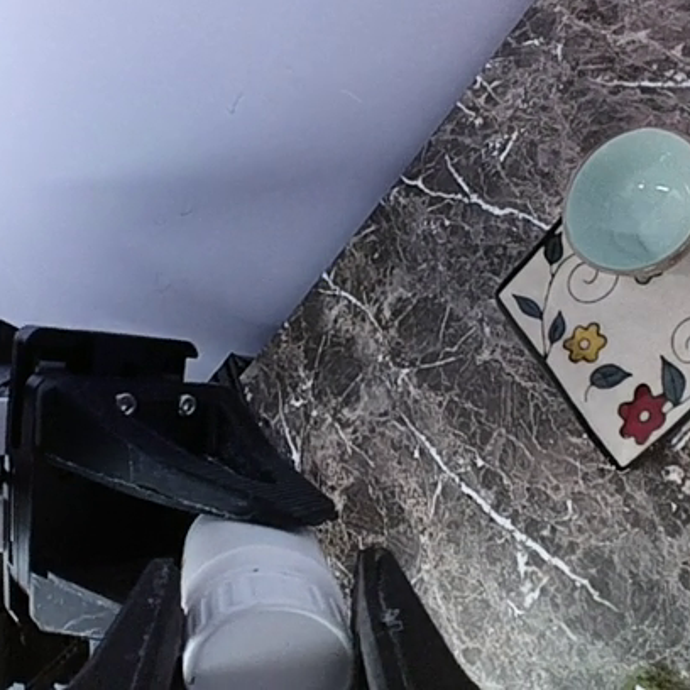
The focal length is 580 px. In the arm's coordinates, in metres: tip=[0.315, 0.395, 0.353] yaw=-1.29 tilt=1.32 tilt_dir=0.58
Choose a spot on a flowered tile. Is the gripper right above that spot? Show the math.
Flowered tile: at (638, 350)
Where the gripper would land: (688, 606)
Offset right in the image ≈ 0.024 m (as if seen from straight overhead; perspective puts the point's pixel left of the landing spot)
Offset up in the image ≈ 0.182 m
Image right, in the arm's axes = (cos(yaw), sin(yaw)) = (cos(-1.29), sin(-1.29)) = (0.277, -0.961)
Image up, in the arm's axes = (-sin(yaw), cos(yaw)) = (0.961, 0.277)
Move = offset right × image right + offset up × image up = 0.024 × (0.277, -0.961) + 0.182 × (0.961, 0.277) = (0.182, 0.027) m
Target = tip + move = (0.315, 0.395) + (0.182, 0.027) = (0.497, 0.422) m
Length of the move = √(0.182² + 0.027²) = 0.184 m
Lined up (within 0.02 m)? 0.184 ≥ 0.02, so no
